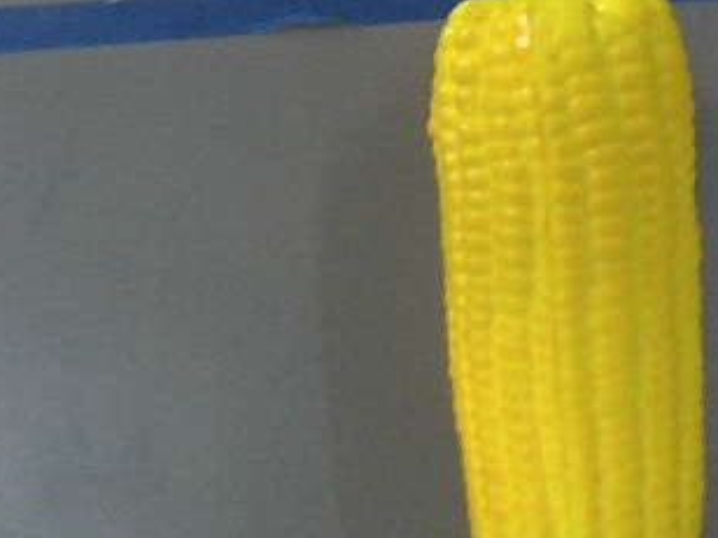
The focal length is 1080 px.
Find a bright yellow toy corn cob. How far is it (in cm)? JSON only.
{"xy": [562, 143], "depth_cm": 19.1}
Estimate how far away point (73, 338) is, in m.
0.241
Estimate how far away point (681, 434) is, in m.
0.204
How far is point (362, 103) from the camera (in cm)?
23.8
